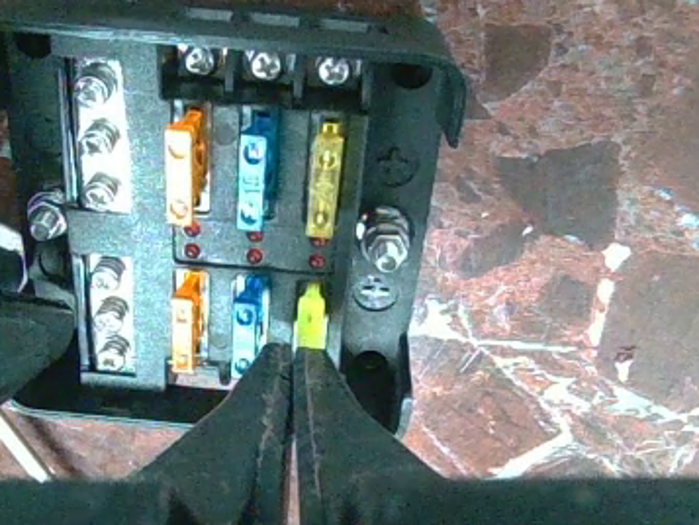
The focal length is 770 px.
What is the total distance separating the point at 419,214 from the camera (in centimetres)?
16.0

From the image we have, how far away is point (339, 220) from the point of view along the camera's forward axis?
0.148 m

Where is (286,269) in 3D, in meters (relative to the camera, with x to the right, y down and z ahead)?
(-0.013, 0.001, 0.155)

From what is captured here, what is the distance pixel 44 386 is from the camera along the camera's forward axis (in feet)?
0.546

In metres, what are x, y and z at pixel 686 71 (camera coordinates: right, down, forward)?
(0.068, -0.038, 0.159)

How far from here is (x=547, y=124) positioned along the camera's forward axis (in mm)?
164

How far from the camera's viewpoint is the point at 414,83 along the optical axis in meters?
0.145

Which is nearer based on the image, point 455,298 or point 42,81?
point 42,81

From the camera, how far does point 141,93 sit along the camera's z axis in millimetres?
136

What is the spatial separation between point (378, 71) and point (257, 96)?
2.3 centimetres

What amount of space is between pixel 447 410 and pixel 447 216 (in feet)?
0.183

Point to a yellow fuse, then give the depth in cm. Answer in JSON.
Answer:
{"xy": [308, 314], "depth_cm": 15.5}

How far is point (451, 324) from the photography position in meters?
0.189

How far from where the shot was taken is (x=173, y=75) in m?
0.138

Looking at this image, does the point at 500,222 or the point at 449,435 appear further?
the point at 449,435

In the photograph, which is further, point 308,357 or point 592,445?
point 592,445

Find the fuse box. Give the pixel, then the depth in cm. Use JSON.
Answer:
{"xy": [237, 239], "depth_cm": 15.2}

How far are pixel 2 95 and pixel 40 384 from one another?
0.064 meters

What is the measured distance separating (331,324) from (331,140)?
0.041 m
